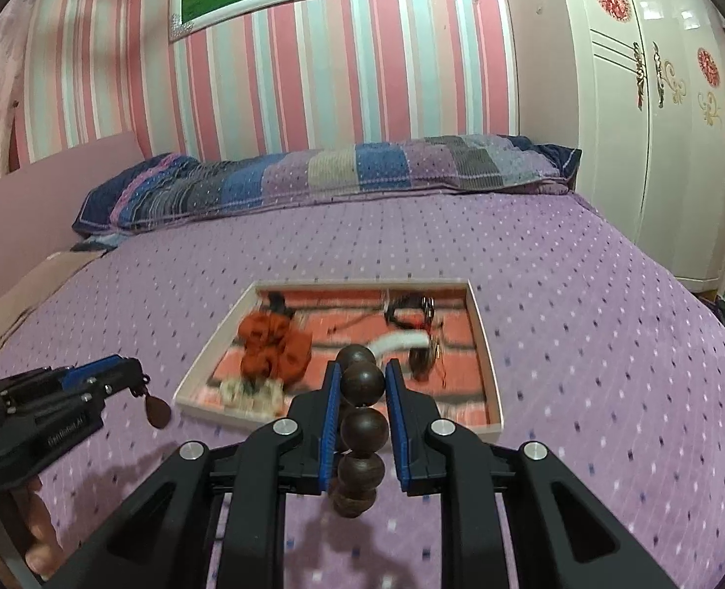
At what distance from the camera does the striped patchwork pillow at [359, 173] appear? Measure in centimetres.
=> 92.7 cm
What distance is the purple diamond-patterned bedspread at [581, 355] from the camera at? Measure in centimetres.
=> 30.3 cm
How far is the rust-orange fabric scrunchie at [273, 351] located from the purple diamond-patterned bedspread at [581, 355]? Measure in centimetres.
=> 37.0 cm
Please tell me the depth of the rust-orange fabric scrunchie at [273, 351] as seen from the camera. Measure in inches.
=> 12.6 in
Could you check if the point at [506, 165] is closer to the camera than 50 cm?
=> no
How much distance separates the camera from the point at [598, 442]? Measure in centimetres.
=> 20.4 cm
